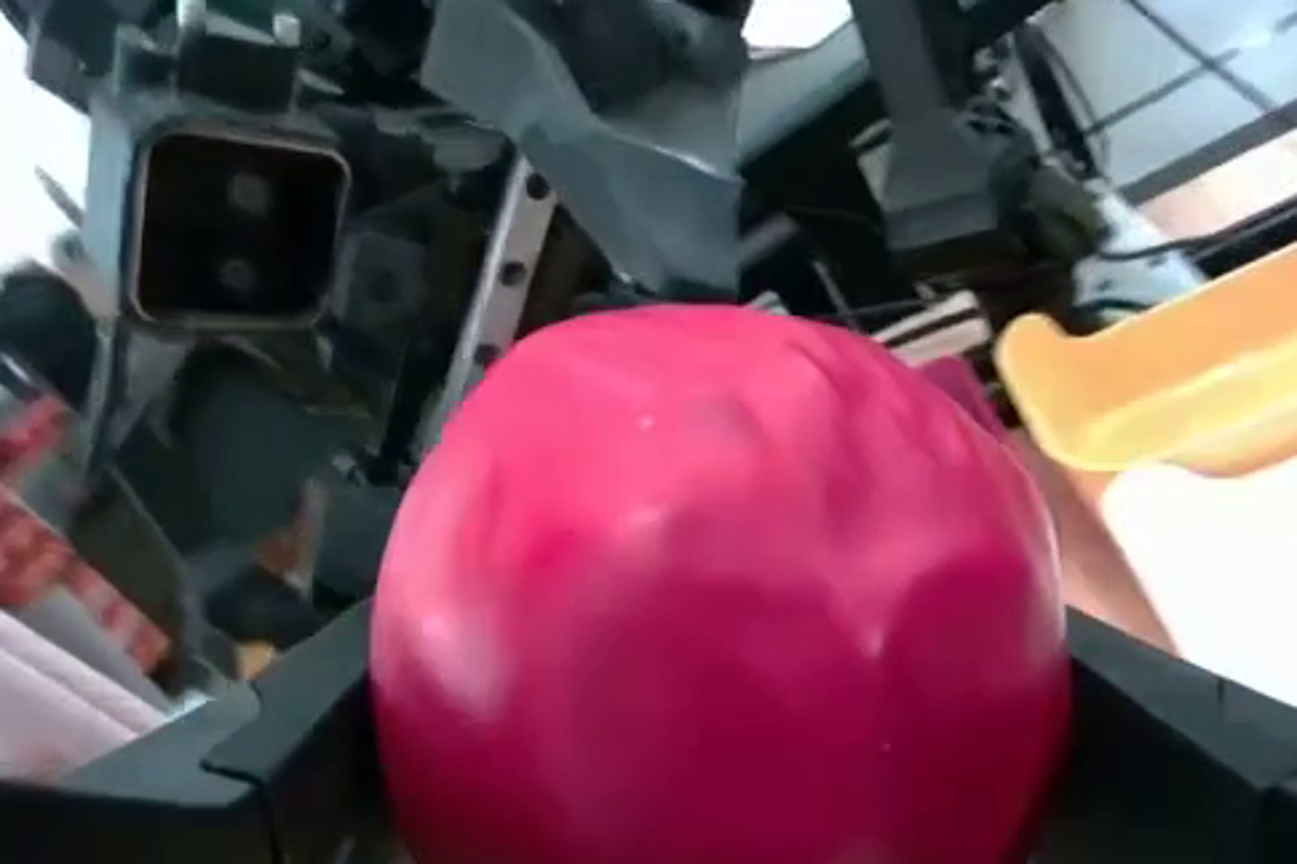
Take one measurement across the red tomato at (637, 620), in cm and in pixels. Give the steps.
Physical span ≈ 6.0 cm
Edges: (370, 620), (1065, 620)
Span in the image = 1065 − 370 = 695 px
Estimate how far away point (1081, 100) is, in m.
1.433
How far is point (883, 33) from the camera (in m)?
0.442
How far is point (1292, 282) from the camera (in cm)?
43.1
